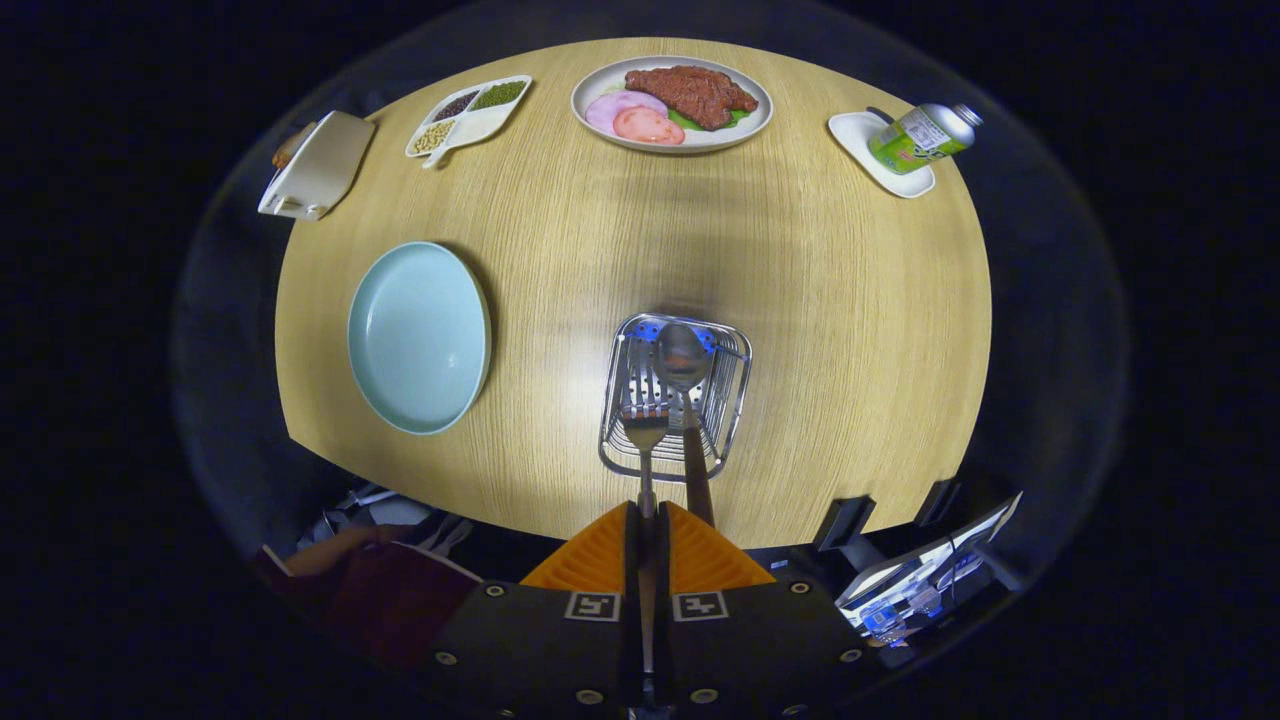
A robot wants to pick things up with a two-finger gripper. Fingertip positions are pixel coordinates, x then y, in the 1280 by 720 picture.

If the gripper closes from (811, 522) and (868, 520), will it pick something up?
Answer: Yes

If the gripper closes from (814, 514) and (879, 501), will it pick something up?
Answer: Yes

